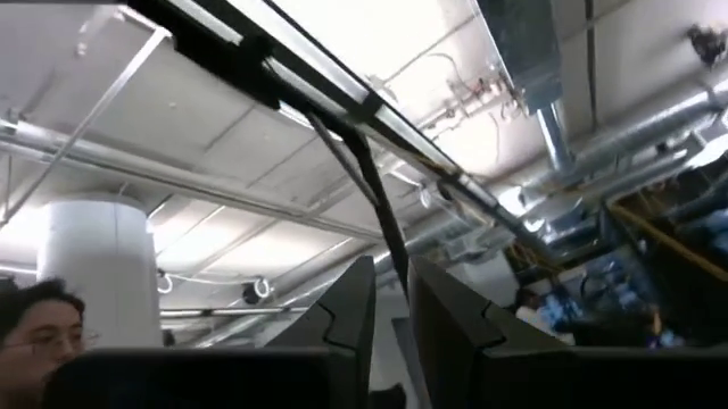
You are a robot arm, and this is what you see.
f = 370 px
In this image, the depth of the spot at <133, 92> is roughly 94 inches.
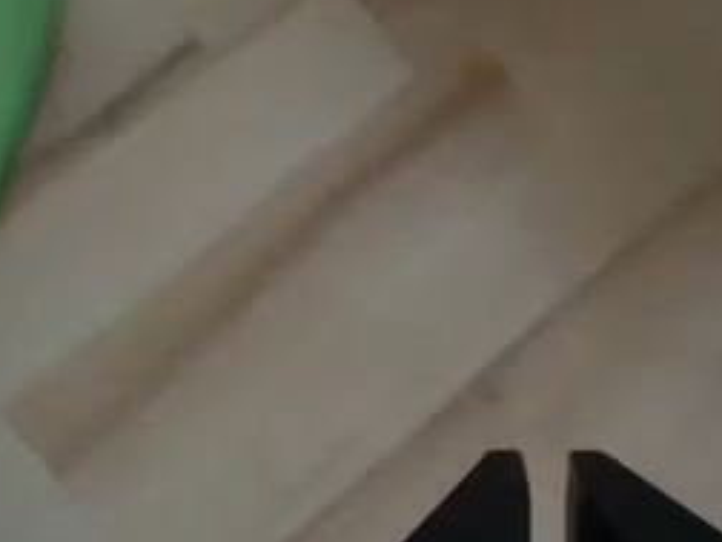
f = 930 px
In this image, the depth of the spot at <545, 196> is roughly 13 inches.
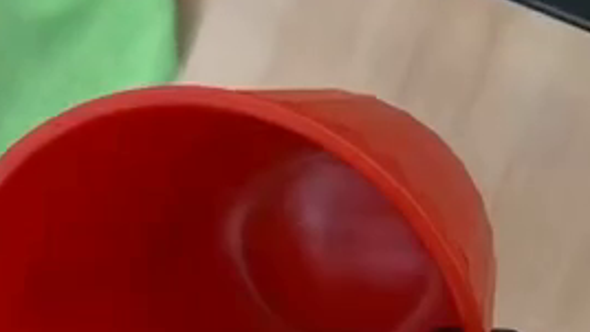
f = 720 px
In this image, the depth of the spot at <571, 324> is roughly 8 inches.
